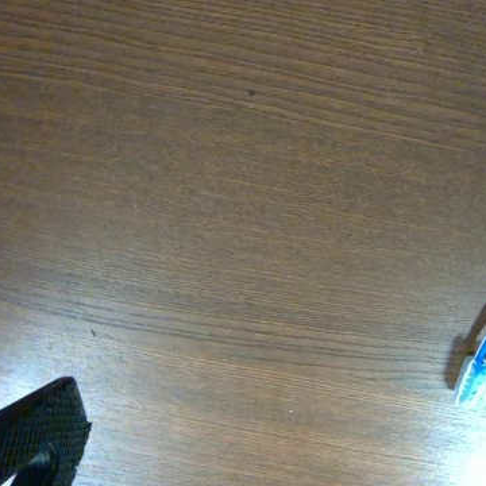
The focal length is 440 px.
**How much space is there between your fingertips and the toothbrush at <477, 385>? Use inches. Answer in JSON.**
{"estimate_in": 9.8}

